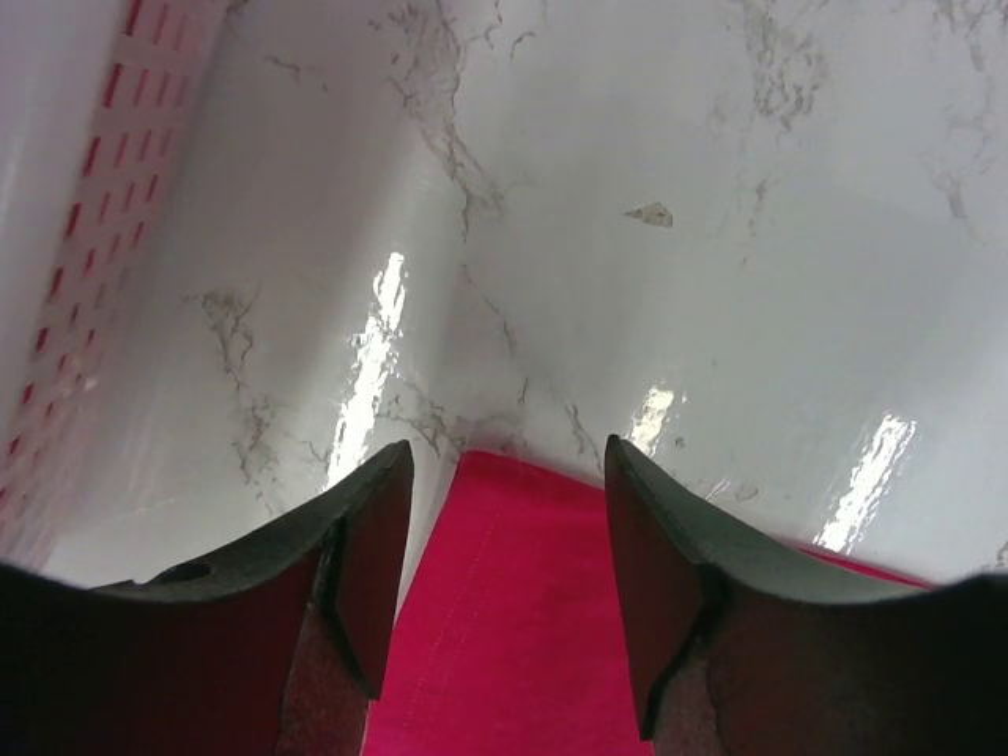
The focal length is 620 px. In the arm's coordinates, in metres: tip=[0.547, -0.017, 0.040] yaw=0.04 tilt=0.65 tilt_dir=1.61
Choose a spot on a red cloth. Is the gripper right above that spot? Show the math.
Red cloth: at (509, 654)
Where the gripper would land: (506, 431)
Gap right in the image ≈ 0.000 m
Gap up in the image ≈ -0.073 m
Image right, in the arm's axes = (cos(yaw), sin(yaw)) = (cos(0.04), sin(0.04)) = (0.999, 0.040)
Image up, in the arm's axes = (-sin(yaw), cos(yaw)) = (-0.040, 0.999)
Move = gap right * image right + gap up * image up = 0.000 * (0.999, 0.040) + (-0.073) * (-0.040, 0.999) = (0.003, -0.073) m
New position = tip + move = (0.547, -0.017) + (0.003, -0.073) = (0.550, -0.090) m
Length of the move = sqrt(0.003^2 + (-0.073)^2) = 0.073 m
Lined up (within 0.02 m)? 0.073 >= 0.02, so no
